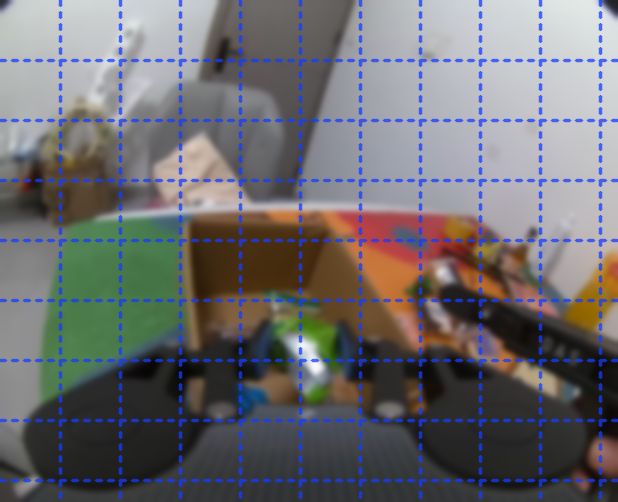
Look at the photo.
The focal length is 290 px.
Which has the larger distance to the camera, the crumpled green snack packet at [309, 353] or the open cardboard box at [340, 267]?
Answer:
the open cardboard box
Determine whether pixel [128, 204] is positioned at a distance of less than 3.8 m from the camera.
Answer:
yes
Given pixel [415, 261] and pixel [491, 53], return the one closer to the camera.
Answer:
pixel [415, 261]
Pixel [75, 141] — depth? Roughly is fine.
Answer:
1.04 m
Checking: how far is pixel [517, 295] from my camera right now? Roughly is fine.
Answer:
0.50 m
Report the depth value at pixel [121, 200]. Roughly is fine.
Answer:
1.59 m
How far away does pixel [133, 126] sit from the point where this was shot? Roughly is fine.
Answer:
1.40 m
